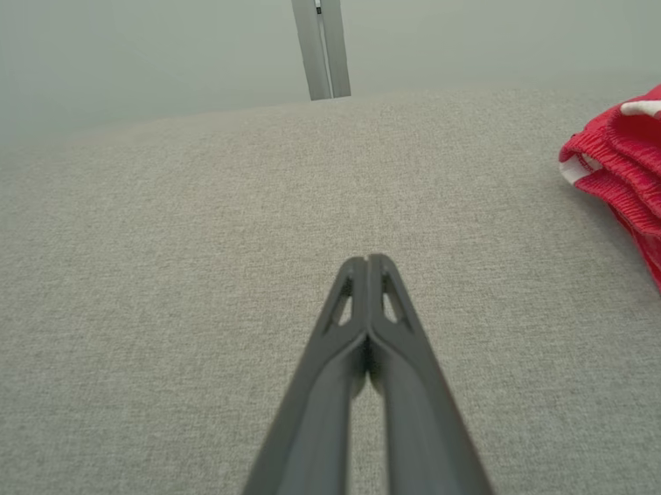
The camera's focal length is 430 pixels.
Query: Order point (x=552, y=464) and point (x=656, y=40) by distance to the camera: which is closest? Tell me briefly.
Result: Point (x=552, y=464), it seems.
Query: From where this photo was taken, how far away is point (x=281, y=264)? Tell me briefly.
Result: About 25.0 centimetres from the camera.
Query: How far is it from point (x=281, y=264) over to point (x=487, y=387)? Tell me briefly.
Result: Roughly 12.7 centimetres.
